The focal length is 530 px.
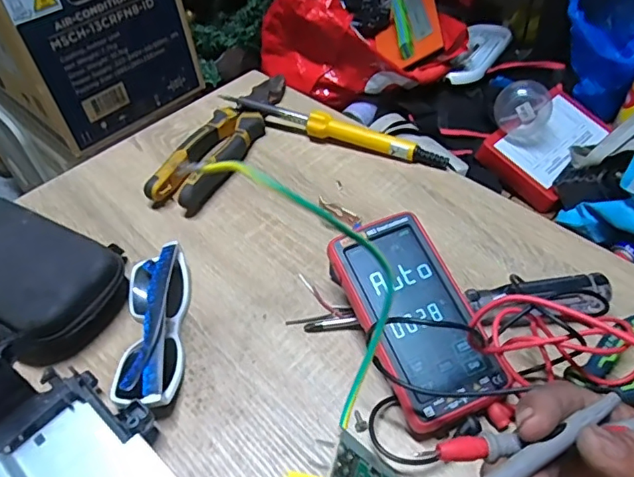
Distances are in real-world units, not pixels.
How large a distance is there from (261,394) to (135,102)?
67.6 cm

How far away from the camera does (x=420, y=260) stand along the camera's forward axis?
1.274ft

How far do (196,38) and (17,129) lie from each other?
405 mm

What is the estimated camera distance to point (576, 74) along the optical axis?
39.68 inches

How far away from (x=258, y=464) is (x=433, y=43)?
0.883 meters

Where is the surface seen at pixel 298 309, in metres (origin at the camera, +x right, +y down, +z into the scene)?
(-0.015, 0.057, 0.425)

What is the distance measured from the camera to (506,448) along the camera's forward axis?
0.768 ft

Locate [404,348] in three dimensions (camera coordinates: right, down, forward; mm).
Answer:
(60, 75, 358)

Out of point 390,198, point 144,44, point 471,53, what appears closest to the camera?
point 390,198

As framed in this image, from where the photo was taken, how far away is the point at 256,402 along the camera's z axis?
0.376m

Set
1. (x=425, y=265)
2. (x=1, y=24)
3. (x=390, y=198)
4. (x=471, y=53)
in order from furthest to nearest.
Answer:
(x=471, y=53) > (x=1, y=24) > (x=390, y=198) > (x=425, y=265)

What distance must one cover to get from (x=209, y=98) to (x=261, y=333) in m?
0.334

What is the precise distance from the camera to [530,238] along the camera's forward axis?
45.4 centimetres

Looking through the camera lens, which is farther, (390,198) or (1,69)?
(1,69)

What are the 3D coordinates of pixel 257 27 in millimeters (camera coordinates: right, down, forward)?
(-125, -440, 1104)

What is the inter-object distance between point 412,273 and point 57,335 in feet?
0.862

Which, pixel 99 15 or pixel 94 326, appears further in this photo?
pixel 99 15

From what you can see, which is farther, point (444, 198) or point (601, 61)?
point (601, 61)

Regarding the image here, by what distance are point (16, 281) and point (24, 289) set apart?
0.011 metres

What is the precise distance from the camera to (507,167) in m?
0.924

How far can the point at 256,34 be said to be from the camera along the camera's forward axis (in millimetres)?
1111

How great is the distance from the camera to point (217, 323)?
42.3 centimetres

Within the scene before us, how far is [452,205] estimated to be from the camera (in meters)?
0.491
